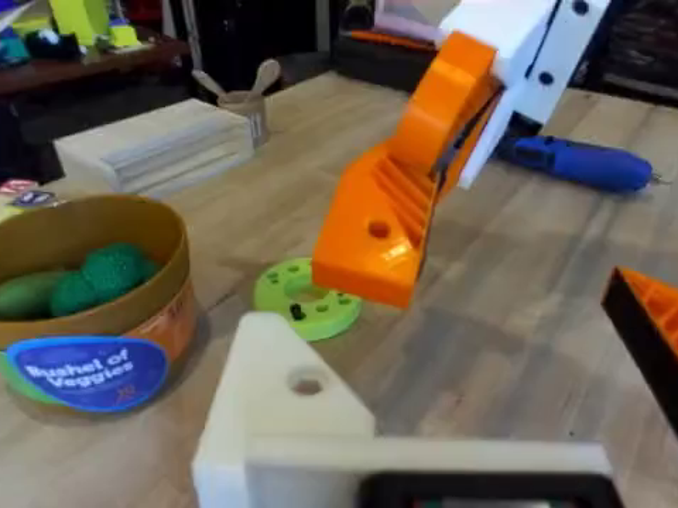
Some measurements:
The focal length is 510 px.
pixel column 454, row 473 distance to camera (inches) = 3.0
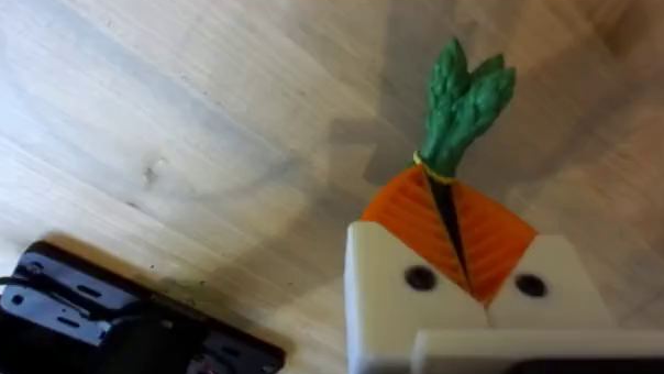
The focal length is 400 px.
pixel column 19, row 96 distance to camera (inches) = 8.3
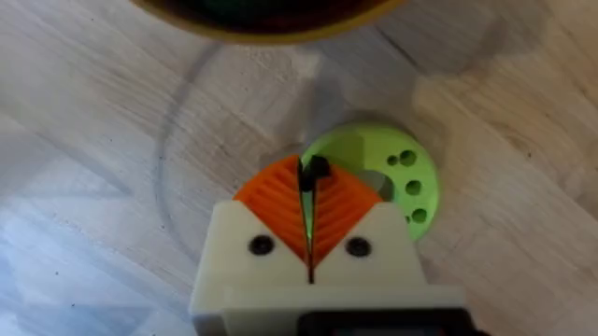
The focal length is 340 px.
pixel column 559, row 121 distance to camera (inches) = 8.2
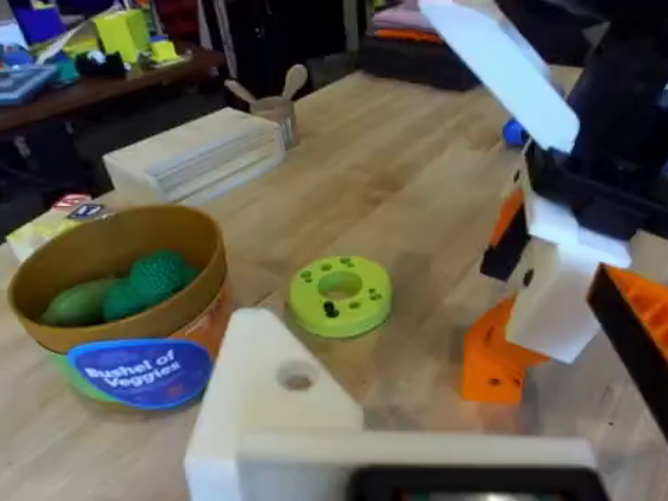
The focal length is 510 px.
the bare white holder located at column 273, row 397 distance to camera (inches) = 4.3
